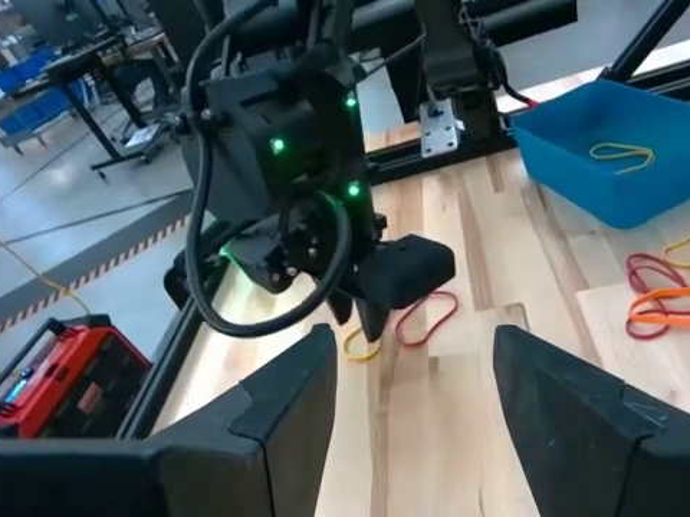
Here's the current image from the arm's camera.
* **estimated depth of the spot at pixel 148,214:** 330.7 cm
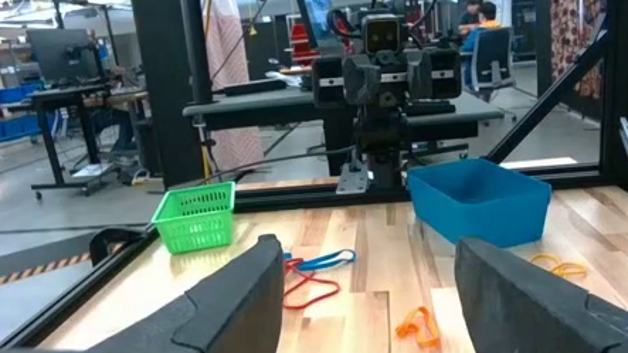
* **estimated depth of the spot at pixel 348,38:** 65.2 cm
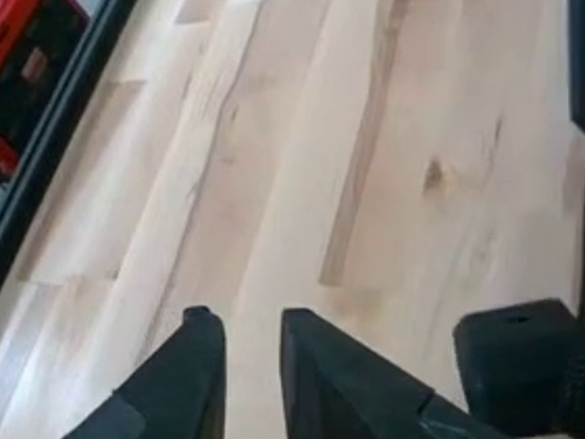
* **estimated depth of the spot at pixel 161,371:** 8.0 cm
